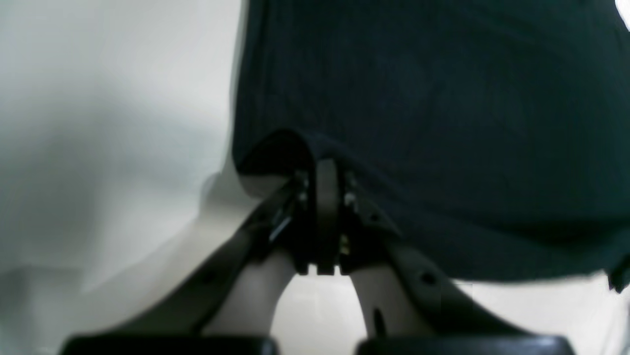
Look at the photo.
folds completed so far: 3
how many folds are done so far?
3 folds are done so far.
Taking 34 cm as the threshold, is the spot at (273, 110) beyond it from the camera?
no
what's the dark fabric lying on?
a pale, whitish surface
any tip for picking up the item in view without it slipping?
pinch a raised fold, lift slowly
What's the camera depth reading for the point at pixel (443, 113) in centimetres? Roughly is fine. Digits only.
23
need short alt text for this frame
Gripper over dark cloth on a pale surface
